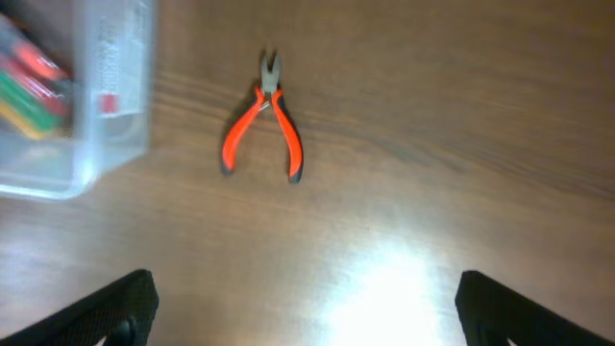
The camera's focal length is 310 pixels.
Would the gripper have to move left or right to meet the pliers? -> left
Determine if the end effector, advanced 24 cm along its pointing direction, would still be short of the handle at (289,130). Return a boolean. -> false
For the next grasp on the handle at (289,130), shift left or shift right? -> left
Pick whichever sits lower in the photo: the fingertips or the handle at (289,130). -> the fingertips
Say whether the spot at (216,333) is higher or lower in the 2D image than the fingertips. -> lower
